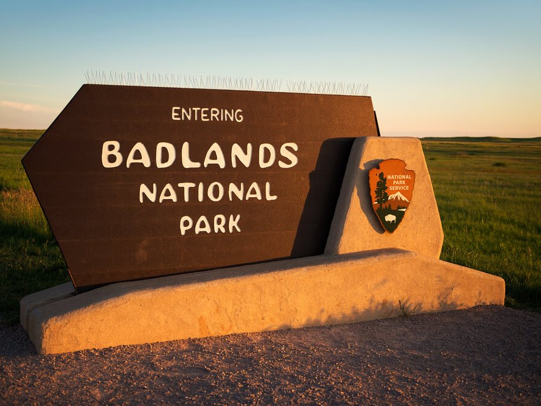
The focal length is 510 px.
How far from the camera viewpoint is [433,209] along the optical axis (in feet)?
20.4

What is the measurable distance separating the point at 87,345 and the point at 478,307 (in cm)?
435

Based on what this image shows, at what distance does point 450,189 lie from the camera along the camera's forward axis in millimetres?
19762

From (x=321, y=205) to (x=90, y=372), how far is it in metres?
3.05

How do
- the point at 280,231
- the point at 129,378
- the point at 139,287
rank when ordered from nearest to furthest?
the point at 129,378 < the point at 139,287 < the point at 280,231

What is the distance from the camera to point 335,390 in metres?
3.83

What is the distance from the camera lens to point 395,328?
531cm

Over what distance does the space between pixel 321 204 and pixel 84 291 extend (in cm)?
272

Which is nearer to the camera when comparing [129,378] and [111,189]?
[129,378]

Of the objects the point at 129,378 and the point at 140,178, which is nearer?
the point at 129,378

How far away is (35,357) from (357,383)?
2.74 metres

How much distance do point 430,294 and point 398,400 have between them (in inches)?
89.7

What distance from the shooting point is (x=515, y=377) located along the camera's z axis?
4.24 m

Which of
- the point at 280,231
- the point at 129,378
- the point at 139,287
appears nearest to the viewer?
the point at 129,378

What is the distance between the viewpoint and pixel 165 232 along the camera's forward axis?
17.3ft

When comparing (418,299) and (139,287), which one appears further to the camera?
(418,299)

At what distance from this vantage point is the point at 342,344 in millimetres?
4835

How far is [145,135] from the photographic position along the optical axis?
516cm

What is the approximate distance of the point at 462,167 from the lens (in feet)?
110

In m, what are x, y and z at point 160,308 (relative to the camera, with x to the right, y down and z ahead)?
(-1.02, 0.98, 4.73)

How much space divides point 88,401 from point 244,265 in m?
2.32

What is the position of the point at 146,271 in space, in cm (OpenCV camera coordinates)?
(-127, 70, 521)

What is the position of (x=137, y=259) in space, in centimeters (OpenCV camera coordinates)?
(-135, 58, 518)
